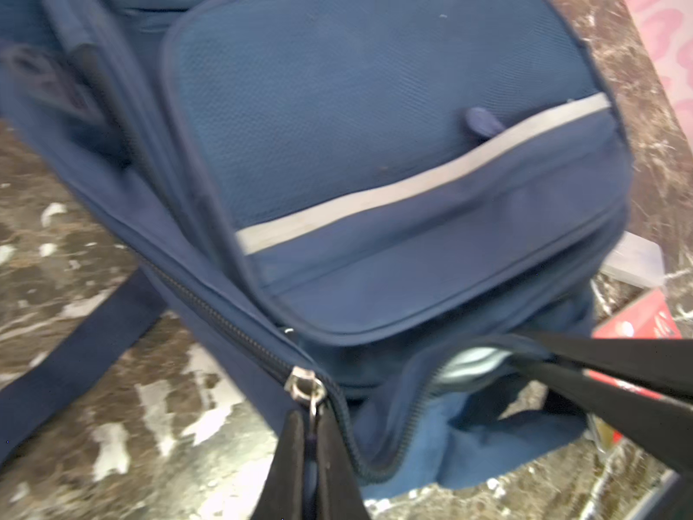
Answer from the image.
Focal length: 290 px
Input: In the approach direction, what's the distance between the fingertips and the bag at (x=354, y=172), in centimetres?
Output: 7.1 centimetres.
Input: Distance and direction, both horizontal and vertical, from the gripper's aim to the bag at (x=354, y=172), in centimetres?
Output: 2.2 centimetres right, then 6.2 centimetres up.
